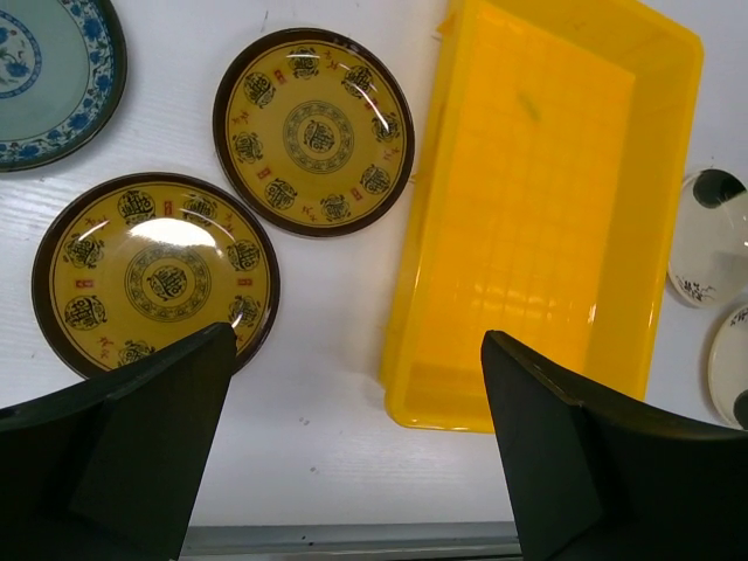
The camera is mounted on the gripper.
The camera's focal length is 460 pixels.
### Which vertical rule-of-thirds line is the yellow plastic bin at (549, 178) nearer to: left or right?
Right

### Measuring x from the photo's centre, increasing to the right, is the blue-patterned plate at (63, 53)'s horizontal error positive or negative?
Negative

